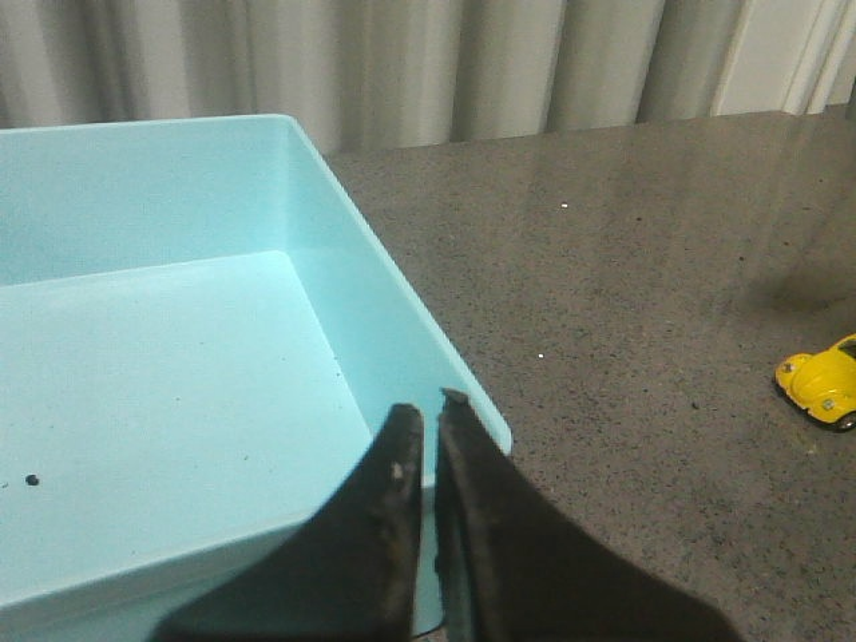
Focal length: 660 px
the box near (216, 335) distance (gripper tips) (cm):
29.6
finger-to-yellow beetle gap (cm):
34.1
